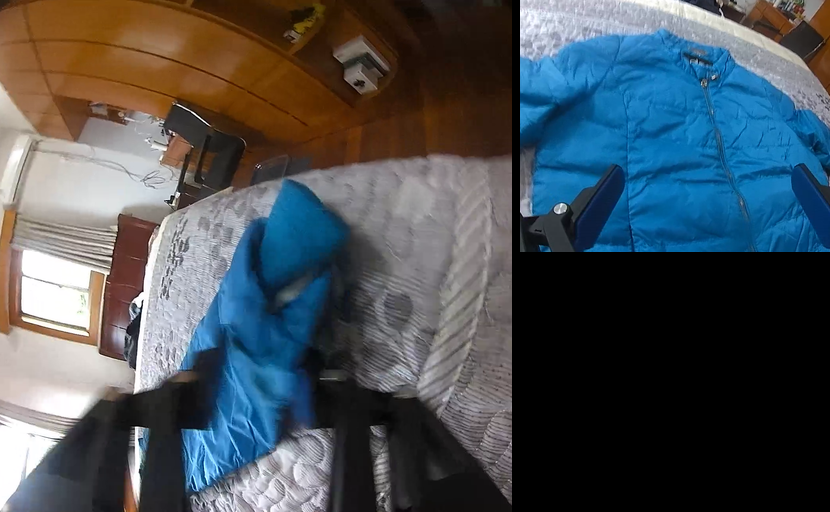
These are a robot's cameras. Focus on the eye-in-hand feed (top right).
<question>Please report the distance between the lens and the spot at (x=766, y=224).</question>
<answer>19.0 cm.</answer>
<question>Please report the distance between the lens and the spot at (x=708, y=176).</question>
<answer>21.2 cm.</answer>
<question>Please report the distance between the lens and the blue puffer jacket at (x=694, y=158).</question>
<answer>22.3 cm.</answer>
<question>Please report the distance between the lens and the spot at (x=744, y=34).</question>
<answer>68.8 cm.</answer>
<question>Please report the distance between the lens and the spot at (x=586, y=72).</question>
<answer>24.1 cm.</answer>
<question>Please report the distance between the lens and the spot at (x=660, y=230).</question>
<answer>16.0 cm.</answer>
